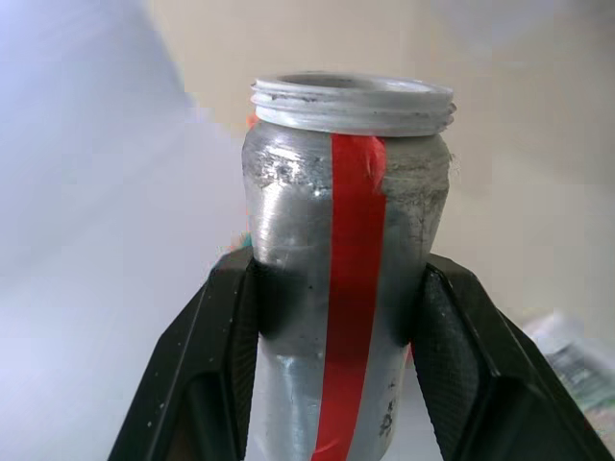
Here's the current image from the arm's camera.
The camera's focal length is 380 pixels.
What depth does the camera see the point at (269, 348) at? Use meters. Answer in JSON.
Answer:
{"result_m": 0.089}
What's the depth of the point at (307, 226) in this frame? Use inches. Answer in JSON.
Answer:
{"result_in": 2.7}
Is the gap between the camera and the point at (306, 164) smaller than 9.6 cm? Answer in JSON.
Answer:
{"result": true}
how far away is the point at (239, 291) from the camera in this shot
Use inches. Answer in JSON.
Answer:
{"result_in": 2.9}
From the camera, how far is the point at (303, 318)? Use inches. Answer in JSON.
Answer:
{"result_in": 3.0}
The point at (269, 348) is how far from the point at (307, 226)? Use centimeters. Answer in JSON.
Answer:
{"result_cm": 3.6}
